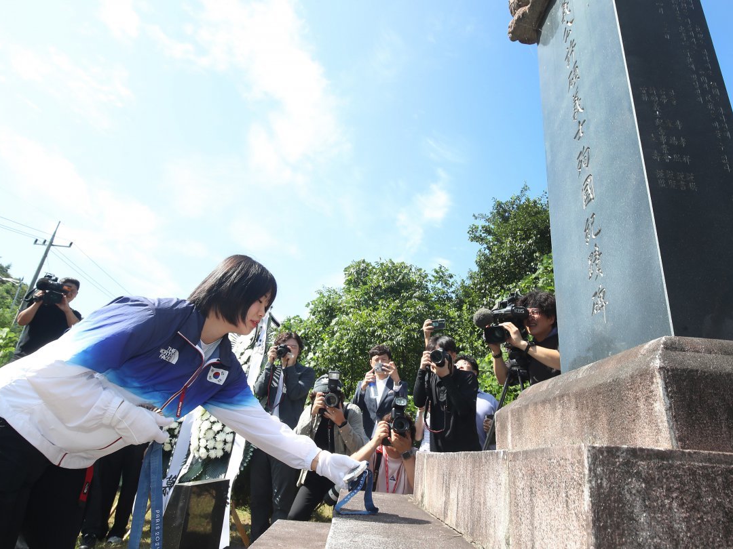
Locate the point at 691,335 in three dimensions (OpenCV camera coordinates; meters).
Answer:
(1.27, 0.24, 1.76)

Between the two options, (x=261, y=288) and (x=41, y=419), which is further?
(x=261, y=288)

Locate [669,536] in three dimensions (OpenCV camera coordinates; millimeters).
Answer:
(698, 604, 1040)

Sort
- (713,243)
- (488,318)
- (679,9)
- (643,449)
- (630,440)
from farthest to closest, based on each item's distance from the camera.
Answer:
1. (488,318)
2. (679,9)
3. (713,243)
4. (630,440)
5. (643,449)

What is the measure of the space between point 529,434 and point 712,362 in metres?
1.07

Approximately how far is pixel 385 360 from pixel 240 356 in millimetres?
1695

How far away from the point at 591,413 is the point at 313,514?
5120 millimetres

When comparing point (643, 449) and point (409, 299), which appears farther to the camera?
point (409, 299)

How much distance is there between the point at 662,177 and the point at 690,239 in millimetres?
313

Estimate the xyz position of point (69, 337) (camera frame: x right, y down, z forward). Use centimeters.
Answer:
(-114, 24, 181)

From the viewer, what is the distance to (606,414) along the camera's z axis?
1691 mm

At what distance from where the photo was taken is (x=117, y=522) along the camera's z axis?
188 inches

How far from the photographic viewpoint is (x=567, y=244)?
2.80 m

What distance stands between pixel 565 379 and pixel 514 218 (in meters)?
15.9

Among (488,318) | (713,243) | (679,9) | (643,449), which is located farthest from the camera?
(488,318)

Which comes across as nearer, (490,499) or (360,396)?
(490,499)

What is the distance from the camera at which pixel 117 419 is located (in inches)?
71.9

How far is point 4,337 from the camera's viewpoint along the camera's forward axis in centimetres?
665

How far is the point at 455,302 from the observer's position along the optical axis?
709 inches

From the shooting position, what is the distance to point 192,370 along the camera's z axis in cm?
220

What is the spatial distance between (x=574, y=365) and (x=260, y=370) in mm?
3410

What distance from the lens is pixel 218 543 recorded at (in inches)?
143

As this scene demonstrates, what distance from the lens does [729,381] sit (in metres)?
1.45
